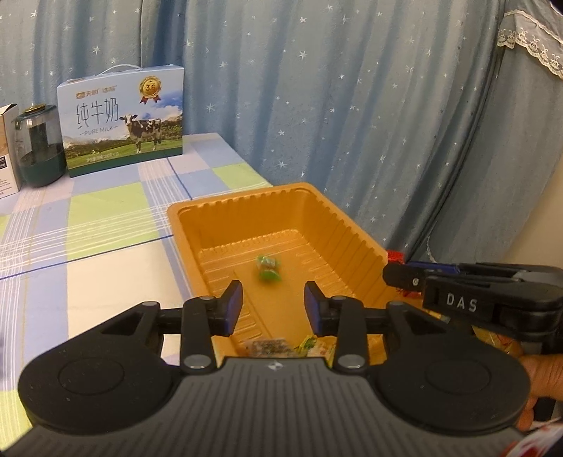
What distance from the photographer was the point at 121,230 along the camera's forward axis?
34.5 centimetres

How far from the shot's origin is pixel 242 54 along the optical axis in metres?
0.63

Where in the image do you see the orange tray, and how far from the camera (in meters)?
(352, 229), 0.324 meters

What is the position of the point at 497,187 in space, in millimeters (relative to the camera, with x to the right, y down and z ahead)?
(823, -129, 707)

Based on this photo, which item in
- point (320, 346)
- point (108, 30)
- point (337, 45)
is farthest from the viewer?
point (337, 45)

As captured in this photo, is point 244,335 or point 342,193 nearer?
point 244,335

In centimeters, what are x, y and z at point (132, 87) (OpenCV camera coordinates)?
(-28.2, -26.9, 41.8)

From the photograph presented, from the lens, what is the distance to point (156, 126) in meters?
0.49

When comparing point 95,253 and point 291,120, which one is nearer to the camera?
point 95,253

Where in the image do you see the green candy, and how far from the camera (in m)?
(269, 268), 0.324 m

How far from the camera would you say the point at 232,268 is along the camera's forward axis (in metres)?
0.33

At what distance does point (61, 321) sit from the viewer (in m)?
0.21

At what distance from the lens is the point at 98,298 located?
0.822ft

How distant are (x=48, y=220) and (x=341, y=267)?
0.48m

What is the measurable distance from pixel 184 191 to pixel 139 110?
210mm

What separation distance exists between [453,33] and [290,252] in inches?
37.93

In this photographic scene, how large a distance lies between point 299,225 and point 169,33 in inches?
25.80

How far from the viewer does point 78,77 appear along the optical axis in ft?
1.77

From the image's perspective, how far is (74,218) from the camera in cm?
34.3
